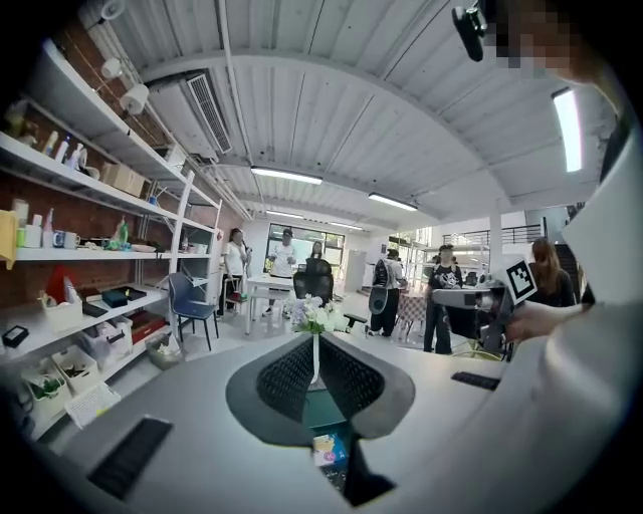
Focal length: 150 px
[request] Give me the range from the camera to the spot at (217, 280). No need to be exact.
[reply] 2.7m
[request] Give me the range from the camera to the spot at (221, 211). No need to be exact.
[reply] 3.7m
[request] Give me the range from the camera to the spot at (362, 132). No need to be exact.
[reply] 1.6m
